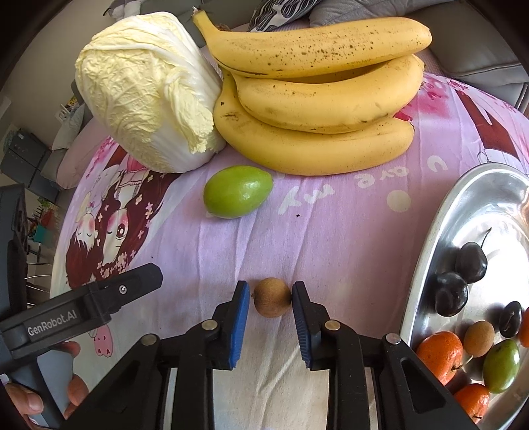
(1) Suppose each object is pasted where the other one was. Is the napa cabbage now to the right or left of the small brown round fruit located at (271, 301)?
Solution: right
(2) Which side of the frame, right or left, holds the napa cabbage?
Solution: left
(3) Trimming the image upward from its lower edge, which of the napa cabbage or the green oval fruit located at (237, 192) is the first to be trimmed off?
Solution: the green oval fruit
